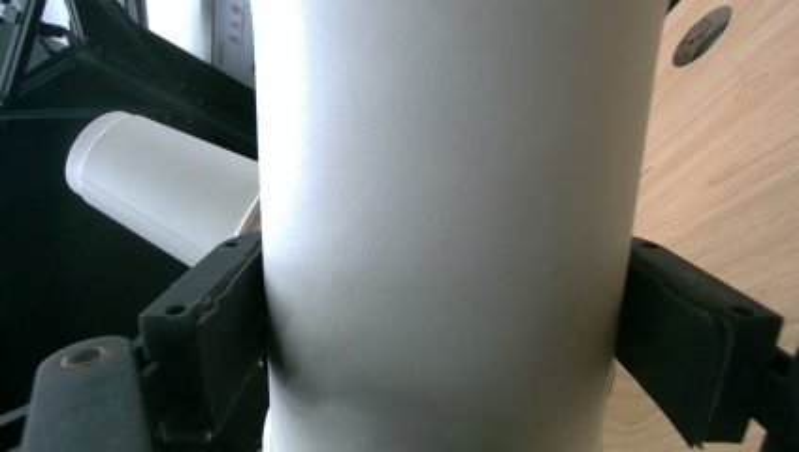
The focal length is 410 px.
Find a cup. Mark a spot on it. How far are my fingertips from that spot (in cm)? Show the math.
Where the fingertips would meet: at (430, 257), depth ≈ 11.2 cm
Cup: at (453, 217), depth ≈ 6.0 cm
Ahead = object depth - fingertip depth = 6.0 - 11.2 = -5.2 cm
Right of the fingertips ≈ -0.1 cm
Down from the fingertips ≈ -1.0 cm
Straight-line distance = √(ahead² + right² + down²) = √((-5.2)² + (-0.1)² + (-1.0)²) = 5.3 cm
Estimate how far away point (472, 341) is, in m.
0.064
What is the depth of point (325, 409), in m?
0.073
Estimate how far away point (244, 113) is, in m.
1.813
